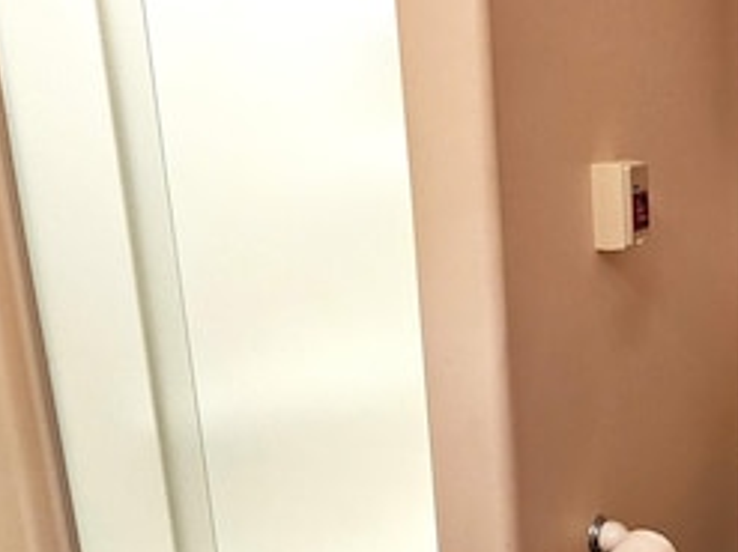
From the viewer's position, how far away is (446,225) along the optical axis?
2.95ft

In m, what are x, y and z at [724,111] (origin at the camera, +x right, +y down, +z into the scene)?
(0.73, -0.34, 1.42)

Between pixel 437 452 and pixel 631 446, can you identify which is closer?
pixel 437 452

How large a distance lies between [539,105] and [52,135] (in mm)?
1110

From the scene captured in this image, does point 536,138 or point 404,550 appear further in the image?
point 404,550

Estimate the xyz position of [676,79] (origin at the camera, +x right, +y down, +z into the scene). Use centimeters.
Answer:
(54, -35, 124)

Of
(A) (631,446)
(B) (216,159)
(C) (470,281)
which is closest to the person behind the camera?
(C) (470,281)

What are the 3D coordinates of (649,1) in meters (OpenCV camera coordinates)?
(0.45, -0.45, 1.14)

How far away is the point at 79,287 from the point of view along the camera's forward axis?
1741 millimetres

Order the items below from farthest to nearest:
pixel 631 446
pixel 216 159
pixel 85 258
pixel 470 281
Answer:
pixel 85 258
pixel 216 159
pixel 631 446
pixel 470 281

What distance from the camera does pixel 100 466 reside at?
71.0 inches

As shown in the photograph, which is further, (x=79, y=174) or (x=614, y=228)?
(x=79, y=174)

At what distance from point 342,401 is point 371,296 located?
20 cm

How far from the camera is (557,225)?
3.15 ft

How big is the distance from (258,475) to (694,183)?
3.21 feet

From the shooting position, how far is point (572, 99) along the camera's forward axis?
979mm

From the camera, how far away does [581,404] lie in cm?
103

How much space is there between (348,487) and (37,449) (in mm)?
829

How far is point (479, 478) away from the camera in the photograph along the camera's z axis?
93 cm

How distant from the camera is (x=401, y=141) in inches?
44.9

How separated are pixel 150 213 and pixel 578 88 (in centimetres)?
88

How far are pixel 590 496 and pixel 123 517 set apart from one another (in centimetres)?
110

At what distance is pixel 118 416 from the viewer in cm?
173
